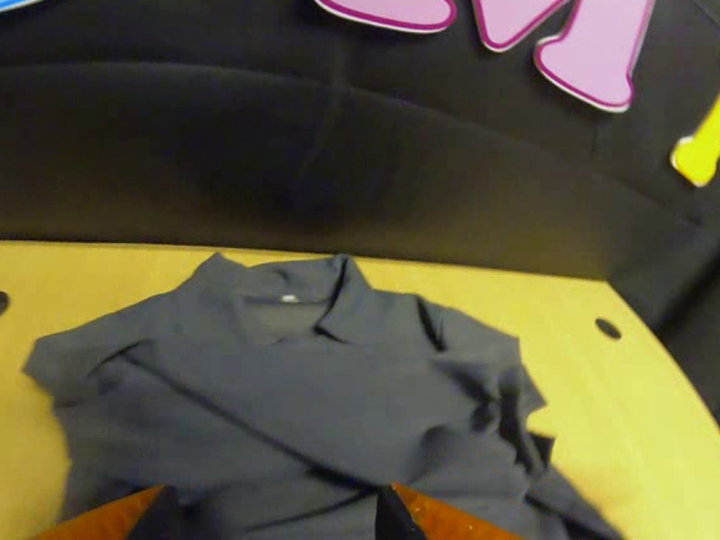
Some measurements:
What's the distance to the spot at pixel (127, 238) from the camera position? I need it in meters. 0.426
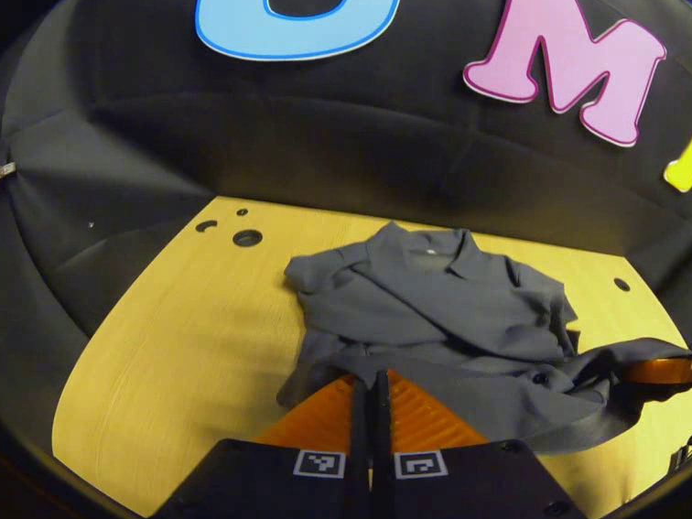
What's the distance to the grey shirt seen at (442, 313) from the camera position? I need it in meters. 0.330
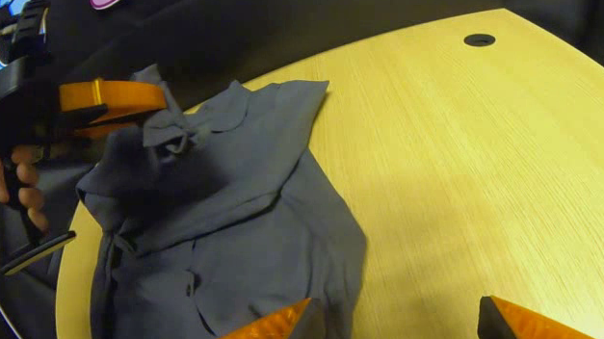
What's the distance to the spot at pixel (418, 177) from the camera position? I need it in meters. 0.288
